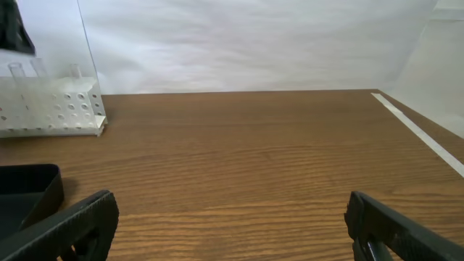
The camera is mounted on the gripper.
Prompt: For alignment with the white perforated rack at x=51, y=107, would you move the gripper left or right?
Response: Left

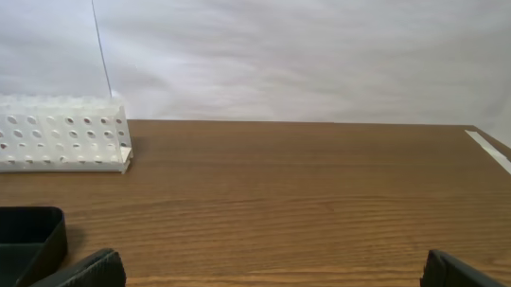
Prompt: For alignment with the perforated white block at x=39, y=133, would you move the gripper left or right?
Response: Left

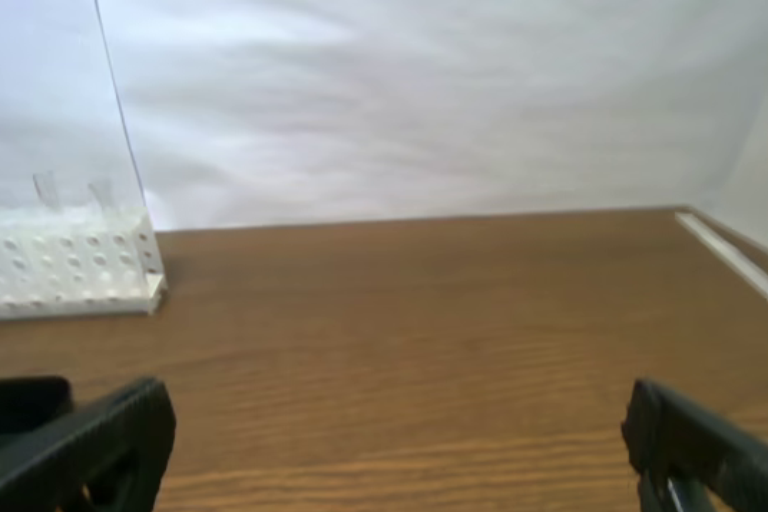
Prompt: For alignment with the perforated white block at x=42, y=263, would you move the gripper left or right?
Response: Left

